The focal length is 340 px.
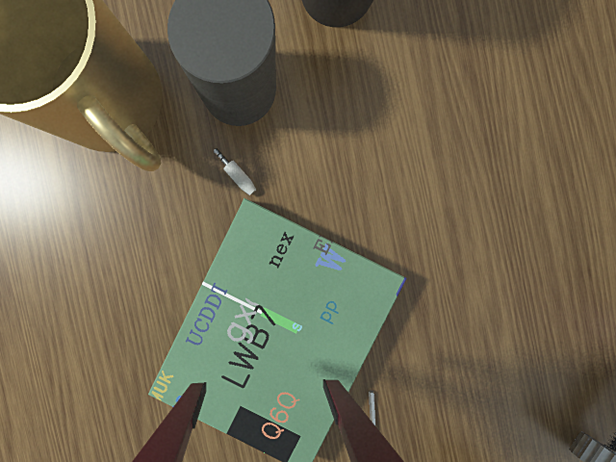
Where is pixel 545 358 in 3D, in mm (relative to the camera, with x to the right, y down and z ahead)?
(158, 86, 249)

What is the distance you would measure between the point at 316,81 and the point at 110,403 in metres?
0.264

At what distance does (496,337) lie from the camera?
0.246 m

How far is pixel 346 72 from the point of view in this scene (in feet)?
0.761

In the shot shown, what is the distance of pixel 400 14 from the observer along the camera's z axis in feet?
0.769

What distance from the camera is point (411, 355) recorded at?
0.241 meters

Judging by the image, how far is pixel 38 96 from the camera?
0.643 feet

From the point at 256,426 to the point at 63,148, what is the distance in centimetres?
22.6

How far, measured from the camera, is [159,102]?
8.51 inches

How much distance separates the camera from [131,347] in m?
0.223

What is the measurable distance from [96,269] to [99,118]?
0.388ft

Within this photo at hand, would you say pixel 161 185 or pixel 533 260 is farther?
pixel 533 260

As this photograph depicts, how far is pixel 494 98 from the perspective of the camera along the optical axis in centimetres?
24.1

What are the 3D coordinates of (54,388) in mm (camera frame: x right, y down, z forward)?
(-178, 110, 218)

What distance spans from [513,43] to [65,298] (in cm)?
34.9

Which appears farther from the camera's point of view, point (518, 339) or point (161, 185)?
point (518, 339)

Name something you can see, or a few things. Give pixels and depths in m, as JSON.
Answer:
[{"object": "box", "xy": [277, 333], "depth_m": 0.211}, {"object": "mug", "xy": [41, 60], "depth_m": 0.195}, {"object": "cylinder", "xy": [227, 55], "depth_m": 0.154}, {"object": "plug", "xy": [236, 173], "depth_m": 0.218}]
